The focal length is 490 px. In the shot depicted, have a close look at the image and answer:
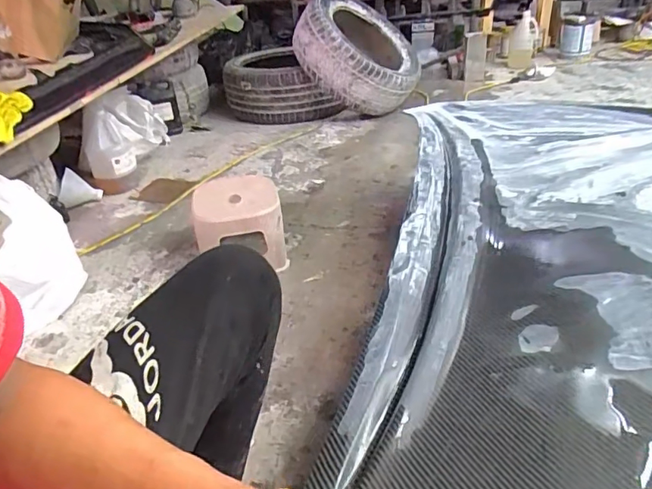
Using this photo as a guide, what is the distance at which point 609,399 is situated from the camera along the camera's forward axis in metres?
0.51

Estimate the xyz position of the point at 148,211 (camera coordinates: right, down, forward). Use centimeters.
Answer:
(-60.3, -11.1, 164.6)

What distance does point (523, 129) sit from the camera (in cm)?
116.4

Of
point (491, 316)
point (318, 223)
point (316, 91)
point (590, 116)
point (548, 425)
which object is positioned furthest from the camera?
point (316, 91)

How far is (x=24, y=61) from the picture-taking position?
166.0cm

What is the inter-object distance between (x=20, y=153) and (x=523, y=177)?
1343 mm

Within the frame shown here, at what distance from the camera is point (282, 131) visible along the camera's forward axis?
7.043 feet

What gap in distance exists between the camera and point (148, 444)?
34.5cm

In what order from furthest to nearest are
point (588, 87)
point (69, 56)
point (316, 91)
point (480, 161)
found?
point (588, 87)
point (316, 91)
point (69, 56)
point (480, 161)

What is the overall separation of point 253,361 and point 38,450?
9.12 inches

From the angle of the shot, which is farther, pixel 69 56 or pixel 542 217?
pixel 69 56

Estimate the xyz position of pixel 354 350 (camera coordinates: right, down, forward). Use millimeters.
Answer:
(57, 220, 1014)

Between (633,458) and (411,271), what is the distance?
35.6cm

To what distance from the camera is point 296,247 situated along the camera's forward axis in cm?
138.3

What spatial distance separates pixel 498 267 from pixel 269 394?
0.50 m

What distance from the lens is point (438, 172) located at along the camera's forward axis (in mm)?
1027

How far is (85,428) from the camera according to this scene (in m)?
0.34

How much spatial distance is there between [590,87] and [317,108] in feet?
4.34

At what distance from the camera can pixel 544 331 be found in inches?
23.18

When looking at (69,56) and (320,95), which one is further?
(320,95)

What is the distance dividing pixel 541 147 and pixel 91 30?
1.95m

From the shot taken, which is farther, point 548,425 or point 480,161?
point 480,161

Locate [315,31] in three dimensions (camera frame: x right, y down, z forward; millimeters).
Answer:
(-45, -877, 2014)
